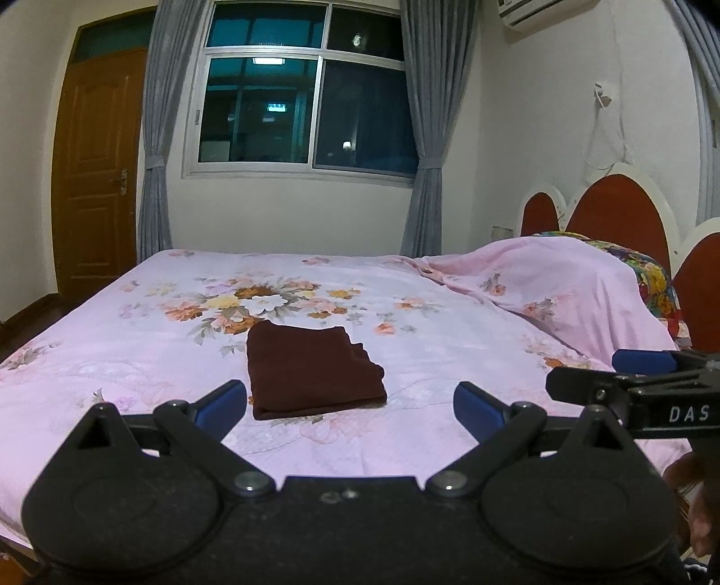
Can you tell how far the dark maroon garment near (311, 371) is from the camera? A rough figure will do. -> The distance from the camera to the dark maroon garment near (311, 371) is 57 cm.
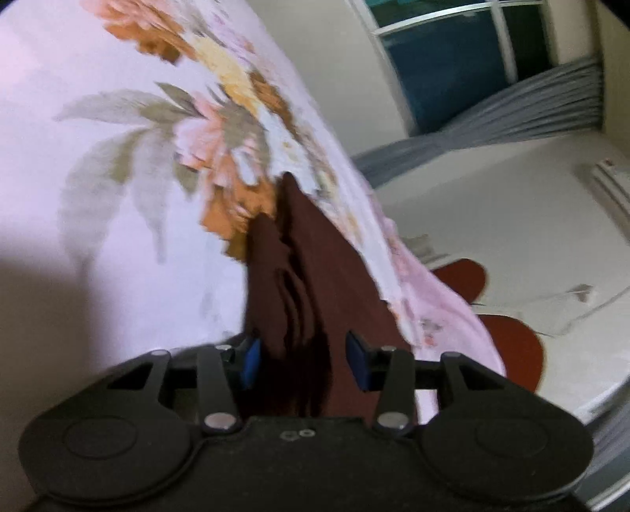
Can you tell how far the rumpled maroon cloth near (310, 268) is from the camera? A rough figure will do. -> The distance from the camera to the rumpled maroon cloth near (310, 268) is 19 cm.
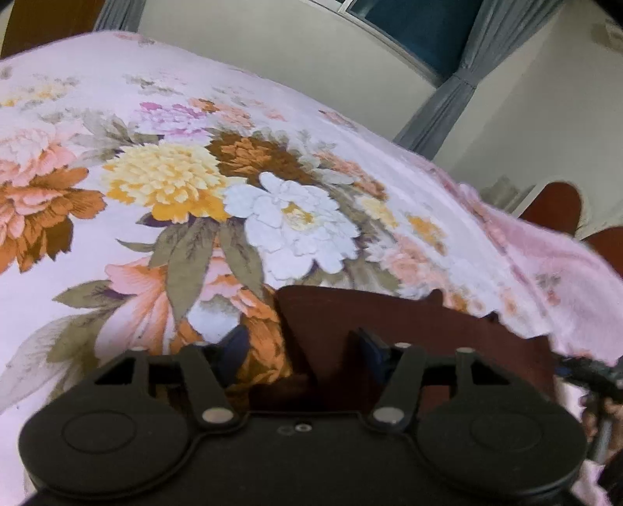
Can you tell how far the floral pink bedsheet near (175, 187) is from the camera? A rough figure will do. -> The distance from the camera to the floral pink bedsheet near (175, 187) is 19 cm.
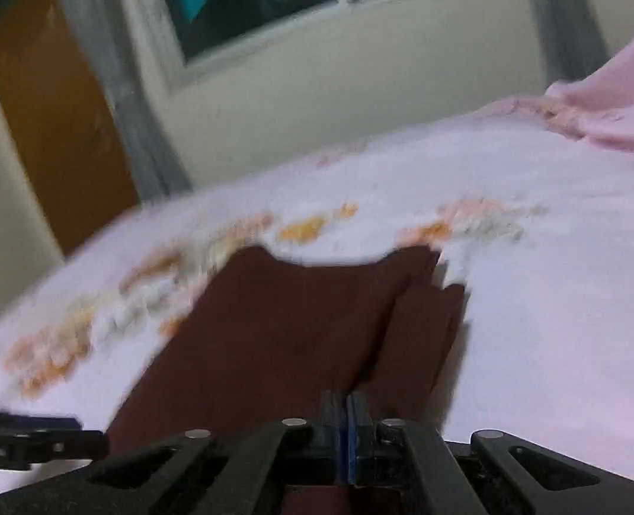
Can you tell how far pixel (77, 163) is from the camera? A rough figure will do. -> The distance from the camera to pixel (77, 163) is 212 cm.
